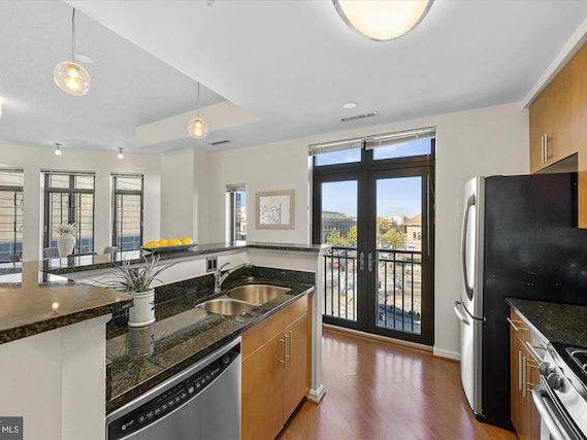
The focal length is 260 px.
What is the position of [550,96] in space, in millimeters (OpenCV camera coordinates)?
(2028, -982, 2183)

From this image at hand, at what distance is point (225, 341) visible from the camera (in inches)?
45.6

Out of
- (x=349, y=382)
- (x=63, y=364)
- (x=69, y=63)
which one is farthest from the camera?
(x=349, y=382)

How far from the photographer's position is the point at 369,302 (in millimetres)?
3376

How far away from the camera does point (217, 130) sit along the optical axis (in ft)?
11.1

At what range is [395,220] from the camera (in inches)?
129

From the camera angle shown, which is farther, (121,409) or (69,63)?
(69,63)

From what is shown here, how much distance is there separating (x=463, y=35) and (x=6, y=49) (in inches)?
134

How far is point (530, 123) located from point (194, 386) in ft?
11.4

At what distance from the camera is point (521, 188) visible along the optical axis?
1912mm

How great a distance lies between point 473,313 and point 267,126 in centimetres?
282

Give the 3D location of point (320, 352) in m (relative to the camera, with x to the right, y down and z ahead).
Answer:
(0.21, 1.10, 2.18)

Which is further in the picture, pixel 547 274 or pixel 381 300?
pixel 381 300

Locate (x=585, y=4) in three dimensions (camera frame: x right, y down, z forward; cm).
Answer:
(155, -115, 147)

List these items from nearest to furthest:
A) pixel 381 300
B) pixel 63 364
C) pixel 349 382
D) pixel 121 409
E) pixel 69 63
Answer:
pixel 63 364 < pixel 121 409 < pixel 69 63 < pixel 349 382 < pixel 381 300

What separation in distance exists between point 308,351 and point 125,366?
1521 millimetres

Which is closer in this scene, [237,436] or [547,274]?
[237,436]

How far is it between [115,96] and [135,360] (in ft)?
10.1

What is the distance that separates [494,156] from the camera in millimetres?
2772

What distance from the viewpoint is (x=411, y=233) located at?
322cm

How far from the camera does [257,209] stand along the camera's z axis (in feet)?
13.7

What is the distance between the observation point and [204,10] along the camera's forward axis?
1.42 meters

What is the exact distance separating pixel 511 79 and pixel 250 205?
3328 millimetres
